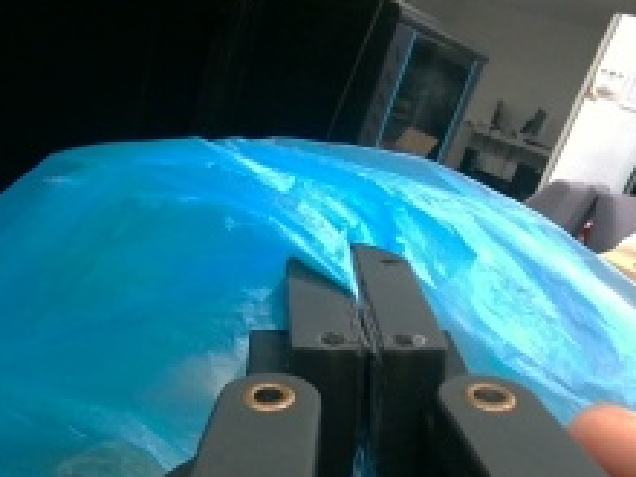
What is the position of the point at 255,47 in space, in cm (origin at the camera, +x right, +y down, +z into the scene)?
(-15.2, -46.0, 152.7)

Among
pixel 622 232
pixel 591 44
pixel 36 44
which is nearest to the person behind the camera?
pixel 36 44

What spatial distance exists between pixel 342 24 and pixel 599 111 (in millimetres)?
3473

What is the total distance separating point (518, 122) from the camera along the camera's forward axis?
5.10 m

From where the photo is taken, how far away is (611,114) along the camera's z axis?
4.30m

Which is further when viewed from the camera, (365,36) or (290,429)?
(365,36)

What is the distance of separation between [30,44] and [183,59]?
38.0 centimetres

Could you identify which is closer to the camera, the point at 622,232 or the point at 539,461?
the point at 539,461

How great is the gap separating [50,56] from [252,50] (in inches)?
18.57

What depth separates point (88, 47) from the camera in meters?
1.34

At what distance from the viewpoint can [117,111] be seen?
1464mm

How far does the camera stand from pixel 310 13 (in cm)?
144.7

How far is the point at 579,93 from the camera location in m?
4.40

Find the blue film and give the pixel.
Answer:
(157, 333)

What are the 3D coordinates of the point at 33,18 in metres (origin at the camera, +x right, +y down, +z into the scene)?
(-0.559, -0.431, 1.218)

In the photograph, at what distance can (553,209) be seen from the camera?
327.6cm

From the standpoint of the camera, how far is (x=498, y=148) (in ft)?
16.94
